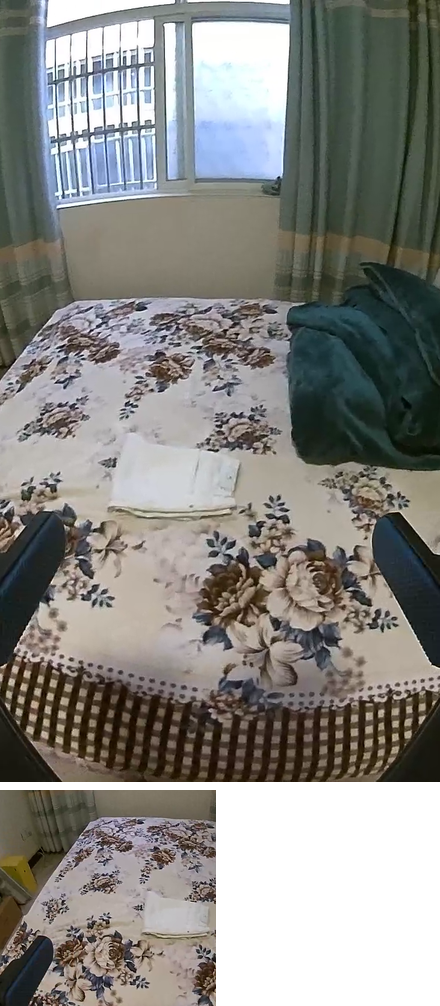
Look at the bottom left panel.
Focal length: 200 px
If I'm looking through this camera, how far away is the point at [158, 821]? In feet, please. Digits only.
5.0
What is the direct line distance between the point at [158, 821] and the yellow bin near [18, 870]? In feet, please. Digits only.
4.2
Estimate, in the real 3D scene, the distance from the flowered bedspread near [120, 866] to the point at [164, 869]. In feet, please. Digits only.
0.8
Quick one: depth of the yellow bin near [18, 870]? In feet, please. Digits only.
5.5
